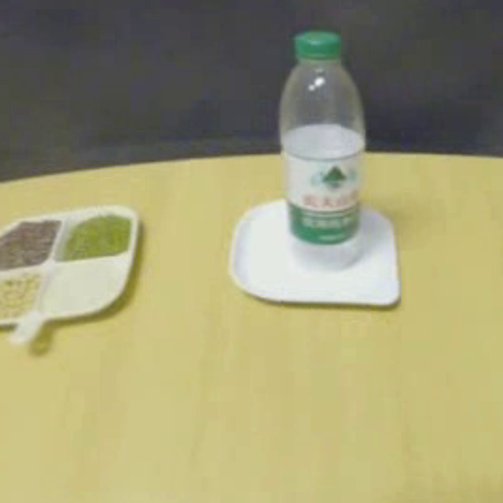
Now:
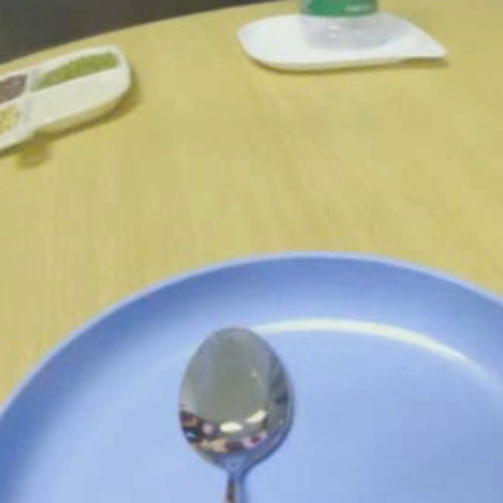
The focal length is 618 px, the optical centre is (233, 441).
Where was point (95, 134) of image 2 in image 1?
[92, 331]
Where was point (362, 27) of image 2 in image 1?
[337, 246]
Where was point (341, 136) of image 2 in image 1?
[256, 388]
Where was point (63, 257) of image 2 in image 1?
[35, 460]
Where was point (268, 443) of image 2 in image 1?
out of view
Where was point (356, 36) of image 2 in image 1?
[330, 254]
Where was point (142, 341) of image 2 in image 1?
out of view
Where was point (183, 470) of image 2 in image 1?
out of view
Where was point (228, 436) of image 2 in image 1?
out of view
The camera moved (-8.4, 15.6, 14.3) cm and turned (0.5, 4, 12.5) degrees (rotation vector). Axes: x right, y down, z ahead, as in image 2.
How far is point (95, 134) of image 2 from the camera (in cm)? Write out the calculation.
Same point in image 1: (92, 331)
Lens distortion: too large to triangulate
Estimated depth ≈ 34.7 cm
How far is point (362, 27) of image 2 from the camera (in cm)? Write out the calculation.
Same point in image 1: (337, 246)
Lens distortion: too large to triangulate
Estimated depth ≈ 34.6 cm
